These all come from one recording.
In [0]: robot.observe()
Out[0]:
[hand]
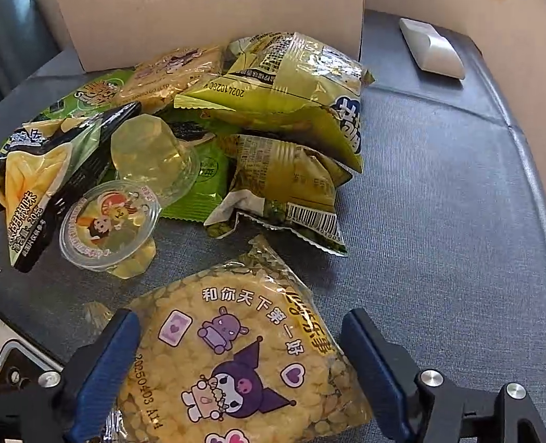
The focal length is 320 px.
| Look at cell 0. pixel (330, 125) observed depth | 14.7 centimetres. |
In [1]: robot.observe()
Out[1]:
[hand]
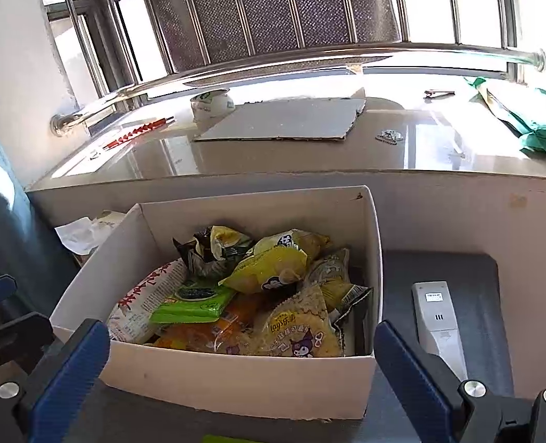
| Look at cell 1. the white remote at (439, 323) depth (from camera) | 28.6 centimetres. |
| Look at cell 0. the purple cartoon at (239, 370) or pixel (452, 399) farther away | The purple cartoon at (239, 370). |
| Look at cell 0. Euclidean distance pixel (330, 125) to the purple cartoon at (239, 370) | 11.3 centimetres. |
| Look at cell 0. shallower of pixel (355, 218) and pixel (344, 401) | Pixel (344, 401). |
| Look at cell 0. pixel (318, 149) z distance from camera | 15.3 centimetres. |
